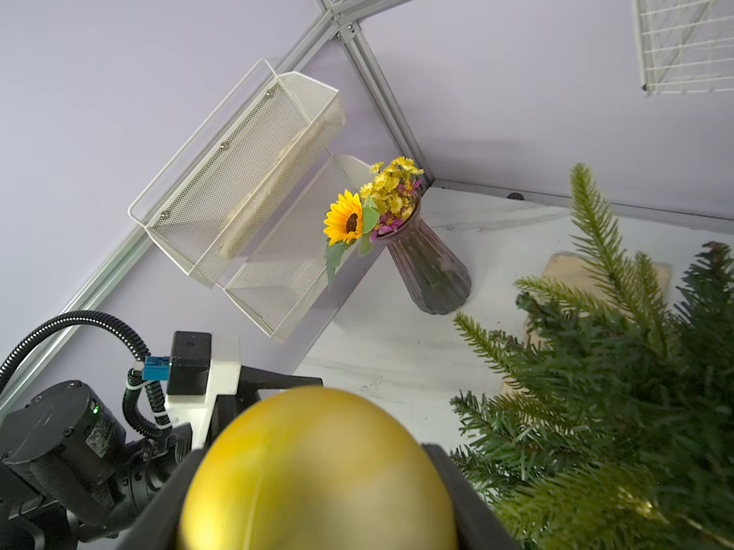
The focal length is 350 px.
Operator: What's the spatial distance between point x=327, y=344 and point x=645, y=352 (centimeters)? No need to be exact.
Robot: around 62 cm
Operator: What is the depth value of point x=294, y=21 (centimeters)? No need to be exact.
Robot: around 58 cm
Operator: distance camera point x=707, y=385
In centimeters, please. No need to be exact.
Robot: around 14 cm
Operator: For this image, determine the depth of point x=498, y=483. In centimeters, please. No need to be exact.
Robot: around 24 cm
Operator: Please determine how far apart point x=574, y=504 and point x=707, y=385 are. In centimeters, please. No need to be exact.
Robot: around 7 cm
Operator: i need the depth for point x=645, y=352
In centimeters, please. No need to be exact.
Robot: around 16 cm
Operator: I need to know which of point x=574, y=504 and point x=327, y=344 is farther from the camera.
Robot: point x=327, y=344
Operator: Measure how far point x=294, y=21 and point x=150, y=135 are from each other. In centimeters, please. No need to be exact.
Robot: around 30 cm
